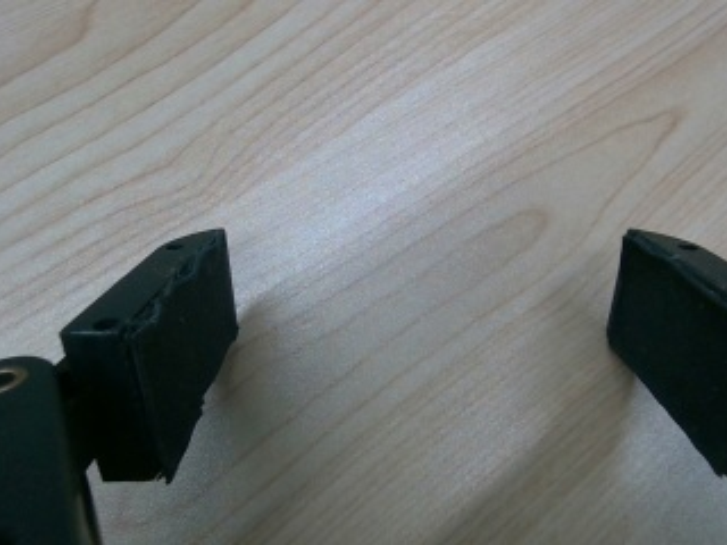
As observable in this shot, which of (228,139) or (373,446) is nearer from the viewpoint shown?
(373,446)

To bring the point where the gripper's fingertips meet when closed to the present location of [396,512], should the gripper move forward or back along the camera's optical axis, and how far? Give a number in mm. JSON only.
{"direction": "back", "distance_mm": 22}

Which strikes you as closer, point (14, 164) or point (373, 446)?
point (373, 446)

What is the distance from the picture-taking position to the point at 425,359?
0.328 ft

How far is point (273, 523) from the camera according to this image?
90 mm

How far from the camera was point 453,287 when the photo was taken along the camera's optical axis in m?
0.106

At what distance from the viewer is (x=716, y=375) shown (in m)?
0.064

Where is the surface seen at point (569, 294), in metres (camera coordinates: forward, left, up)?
(0.104, -0.044, -0.005)

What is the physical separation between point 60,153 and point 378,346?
93mm

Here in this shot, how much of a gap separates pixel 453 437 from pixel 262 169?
75 mm

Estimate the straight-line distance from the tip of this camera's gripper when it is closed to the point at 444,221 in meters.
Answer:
0.014

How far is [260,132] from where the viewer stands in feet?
0.410

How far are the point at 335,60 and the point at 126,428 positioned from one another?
0.347 feet

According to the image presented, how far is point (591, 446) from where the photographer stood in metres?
0.092

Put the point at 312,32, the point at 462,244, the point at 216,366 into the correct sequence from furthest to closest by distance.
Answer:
1. the point at 312,32
2. the point at 462,244
3. the point at 216,366

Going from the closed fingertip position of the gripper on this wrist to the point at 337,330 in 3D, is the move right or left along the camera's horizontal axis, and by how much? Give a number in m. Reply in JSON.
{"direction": "left", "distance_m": 0.021}

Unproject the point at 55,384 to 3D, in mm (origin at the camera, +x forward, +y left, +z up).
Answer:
(63, 38, -14)

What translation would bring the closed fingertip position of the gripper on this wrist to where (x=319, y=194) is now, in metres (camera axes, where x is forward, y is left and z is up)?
(0.006, 0.026, 0.020)

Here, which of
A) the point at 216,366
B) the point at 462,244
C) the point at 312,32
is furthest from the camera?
the point at 312,32

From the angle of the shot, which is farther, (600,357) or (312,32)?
(312,32)

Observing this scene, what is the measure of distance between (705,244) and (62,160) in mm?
154

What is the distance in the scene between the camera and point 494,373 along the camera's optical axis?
98 mm

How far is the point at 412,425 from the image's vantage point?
0.312 ft

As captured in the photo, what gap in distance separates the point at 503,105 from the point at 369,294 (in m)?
0.062

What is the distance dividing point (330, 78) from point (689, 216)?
9.5 cm

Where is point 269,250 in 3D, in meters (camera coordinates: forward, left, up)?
(0.112, 0.021, 0.005)

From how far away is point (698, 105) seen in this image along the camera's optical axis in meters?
0.123
